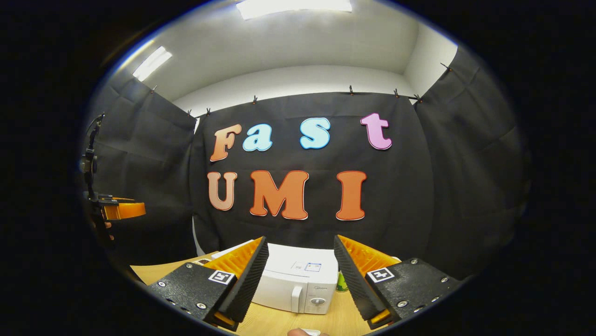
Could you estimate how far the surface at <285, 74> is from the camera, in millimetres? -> About 1435 millimetres.
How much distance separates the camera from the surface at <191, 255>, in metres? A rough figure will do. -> About 0.78 metres.
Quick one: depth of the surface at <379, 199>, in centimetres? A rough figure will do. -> About 69 centimetres.
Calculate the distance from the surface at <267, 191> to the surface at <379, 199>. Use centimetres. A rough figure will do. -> About 64 centimetres.
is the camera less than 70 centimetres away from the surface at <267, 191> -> Nope.
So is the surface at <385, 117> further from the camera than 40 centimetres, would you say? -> Yep.
